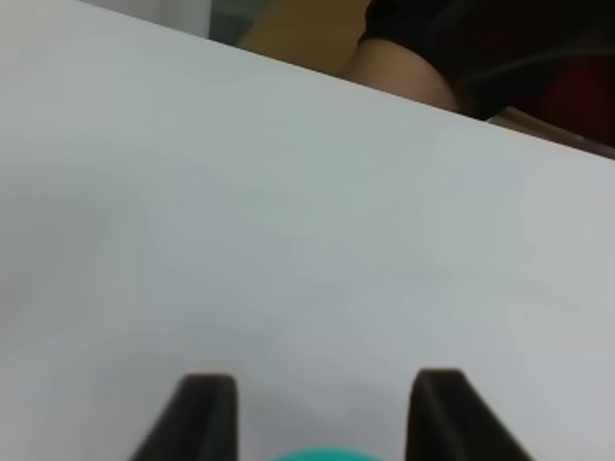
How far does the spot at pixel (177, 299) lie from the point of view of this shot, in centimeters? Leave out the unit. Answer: 39.5
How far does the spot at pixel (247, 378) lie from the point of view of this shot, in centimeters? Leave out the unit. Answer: 37.2
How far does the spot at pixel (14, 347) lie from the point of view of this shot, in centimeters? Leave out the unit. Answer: 36.8
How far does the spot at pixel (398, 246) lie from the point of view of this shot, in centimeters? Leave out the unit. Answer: 43.2
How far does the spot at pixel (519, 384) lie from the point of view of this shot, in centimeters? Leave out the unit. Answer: 38.7
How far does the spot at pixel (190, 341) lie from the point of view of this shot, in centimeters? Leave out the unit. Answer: 38.1
